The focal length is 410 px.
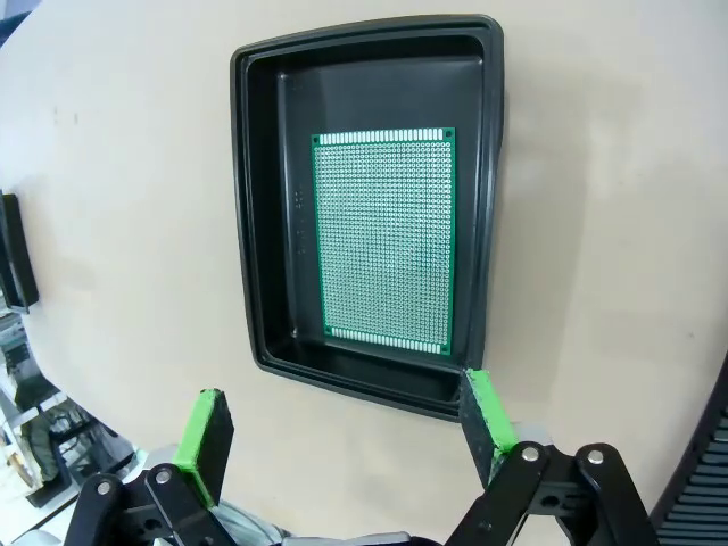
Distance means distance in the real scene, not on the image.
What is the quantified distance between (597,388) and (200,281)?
0.898 feet

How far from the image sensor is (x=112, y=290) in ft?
1.179

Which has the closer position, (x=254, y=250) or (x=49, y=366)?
(x=254, y=250)

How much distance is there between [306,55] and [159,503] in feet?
0.648

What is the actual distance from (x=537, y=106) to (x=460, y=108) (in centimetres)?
3.7

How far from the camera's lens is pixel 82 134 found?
31.8 cm

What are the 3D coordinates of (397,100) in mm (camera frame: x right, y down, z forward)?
(16, -91, 192)

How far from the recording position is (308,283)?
0.248m

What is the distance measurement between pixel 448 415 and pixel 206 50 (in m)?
0.269

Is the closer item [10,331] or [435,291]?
[435,291]

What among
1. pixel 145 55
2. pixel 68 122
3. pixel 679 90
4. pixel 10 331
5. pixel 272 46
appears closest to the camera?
pixel 679 90

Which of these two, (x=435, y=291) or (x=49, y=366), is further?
(x=49, y=366)

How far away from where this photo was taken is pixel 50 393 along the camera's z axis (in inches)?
74.98

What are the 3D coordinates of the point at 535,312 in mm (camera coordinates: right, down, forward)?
(86, 15, 196)

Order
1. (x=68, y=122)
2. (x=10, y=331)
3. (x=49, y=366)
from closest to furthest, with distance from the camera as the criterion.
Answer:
(x=68, y=122) < (x=49, y=366) < (x=10, y=331)

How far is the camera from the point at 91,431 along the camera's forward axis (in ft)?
8.646

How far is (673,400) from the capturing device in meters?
0.173

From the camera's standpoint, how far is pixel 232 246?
268 millimetres

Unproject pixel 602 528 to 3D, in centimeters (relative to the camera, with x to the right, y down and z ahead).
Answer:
(5.4, 5.6, 7.0)

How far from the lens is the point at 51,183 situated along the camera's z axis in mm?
371

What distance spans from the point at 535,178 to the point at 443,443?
16.7cm

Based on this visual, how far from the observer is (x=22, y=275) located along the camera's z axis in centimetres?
44.5

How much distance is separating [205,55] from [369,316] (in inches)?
8.02
